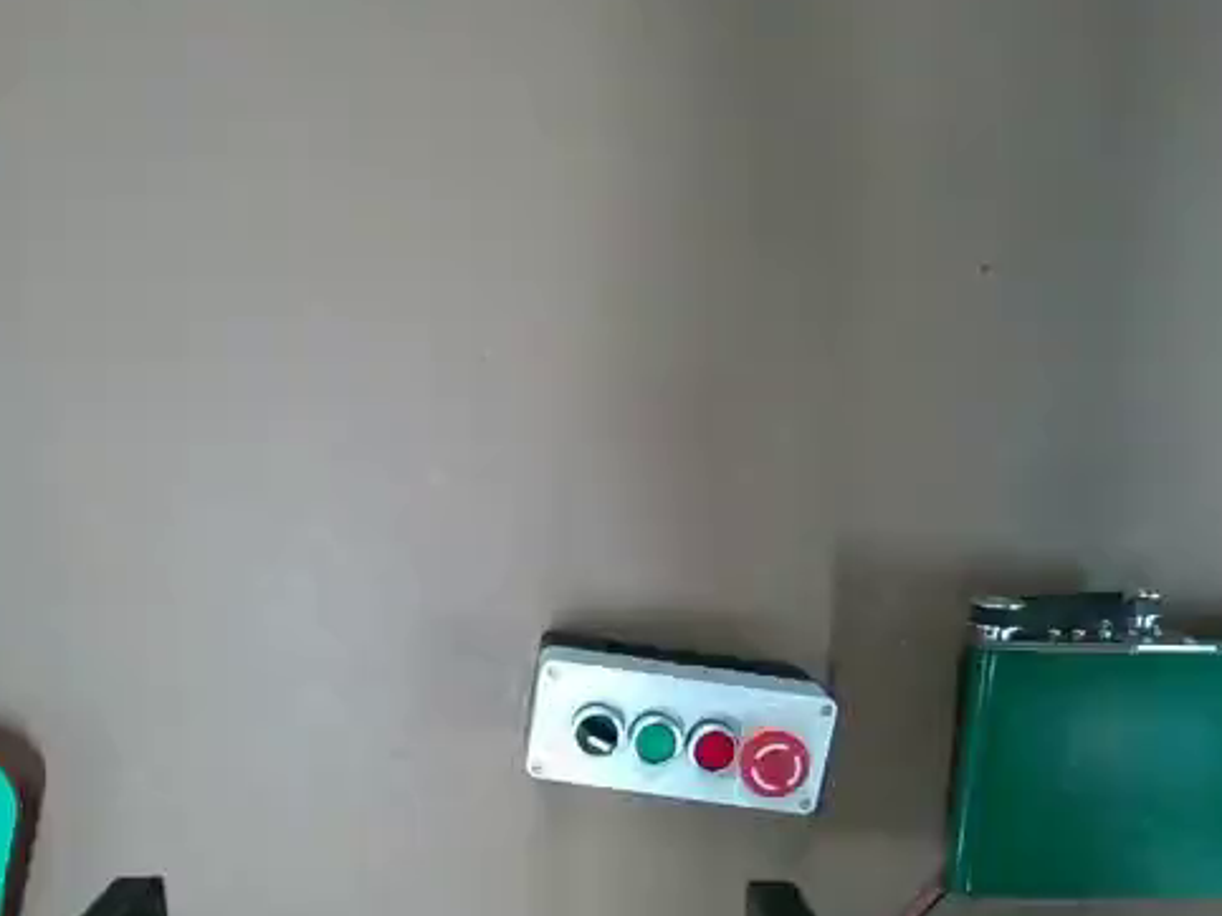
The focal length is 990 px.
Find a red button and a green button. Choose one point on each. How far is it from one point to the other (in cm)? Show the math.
Red button: pixel (772, 755), depth ≈ 54.4 cm
Green button: pixel (654, 740), depth ≈ 55.0 cm
Gap in the image plane ≈ 6.6 cm
Depth gap = 55.0 - 54.4 = 0.6 cm
Total distance = sqrt(gap in the image plane^2 + depth gap^2) = sqrt(6.6^2 + 0.6^2) = 6.6 cm
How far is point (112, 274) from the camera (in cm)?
57.5
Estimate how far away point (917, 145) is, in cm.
56.0
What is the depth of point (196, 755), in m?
0.634
